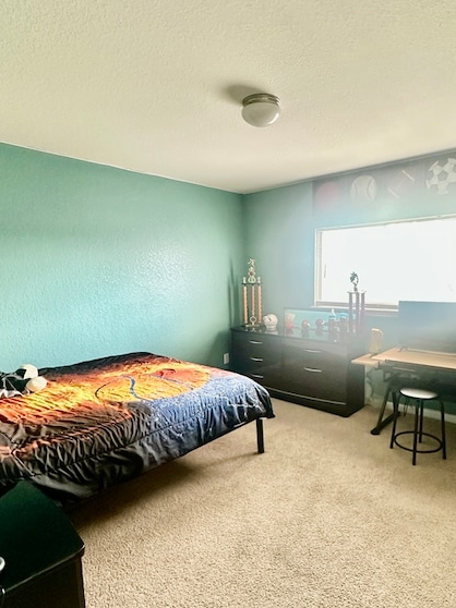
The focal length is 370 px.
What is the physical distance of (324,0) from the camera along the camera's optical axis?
4.52 ft

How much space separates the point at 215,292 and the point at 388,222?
2.07m

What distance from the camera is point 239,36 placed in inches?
63.4

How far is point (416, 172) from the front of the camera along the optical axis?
3259mm

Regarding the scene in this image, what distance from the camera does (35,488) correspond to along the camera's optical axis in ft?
4.91

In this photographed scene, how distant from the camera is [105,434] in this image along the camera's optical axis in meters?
1.96

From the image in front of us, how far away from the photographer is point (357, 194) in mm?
3683

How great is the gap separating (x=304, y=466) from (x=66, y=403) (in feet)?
5.36

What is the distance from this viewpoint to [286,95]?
6.91 feet

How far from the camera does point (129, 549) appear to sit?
1.83 metres

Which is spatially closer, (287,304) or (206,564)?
(206,564)

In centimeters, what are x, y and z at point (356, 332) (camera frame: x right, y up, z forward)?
(128, -30, 349)

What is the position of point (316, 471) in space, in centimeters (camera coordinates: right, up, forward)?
(63, -118, 243)

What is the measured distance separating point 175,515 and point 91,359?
6.12 ft

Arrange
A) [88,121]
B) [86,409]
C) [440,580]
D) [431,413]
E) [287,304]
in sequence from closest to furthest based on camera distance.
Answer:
1. [440,580]
2. [86,409]
3. [88,121]
4. [431,413]
5. [287,304]

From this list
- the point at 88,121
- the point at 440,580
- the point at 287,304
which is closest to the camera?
the point at 440,580

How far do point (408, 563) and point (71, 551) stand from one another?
149 cm

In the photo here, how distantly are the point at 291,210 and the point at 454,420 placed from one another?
2.76 metres

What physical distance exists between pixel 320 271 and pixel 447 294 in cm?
136

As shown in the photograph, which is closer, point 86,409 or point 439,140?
point 86,409

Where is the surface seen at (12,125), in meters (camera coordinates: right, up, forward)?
(-1.41, 1.17, 2.69)

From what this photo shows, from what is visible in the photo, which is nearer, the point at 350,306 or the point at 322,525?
the point at 322,525

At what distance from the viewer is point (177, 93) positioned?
2.12 metres
